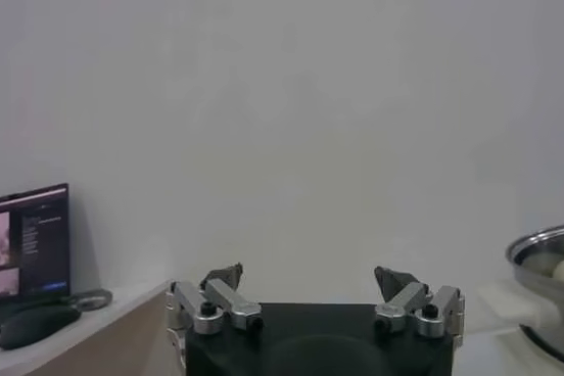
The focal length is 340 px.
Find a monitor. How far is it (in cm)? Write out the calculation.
Position in the image: (19, 239)
Edge pixels: (17, 194), (19, 300)
Size in the image = sqrt((19 - 17)**2 + (300 - 194)**2) = 106 px
Actual size ~ 24.3 cm
Distance from the camera = focal length * actual size / size in the image = 340 * 24.3 / 106 = 77.9 cm
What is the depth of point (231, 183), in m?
0.730
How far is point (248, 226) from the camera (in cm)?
72.7
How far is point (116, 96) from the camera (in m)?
0.767
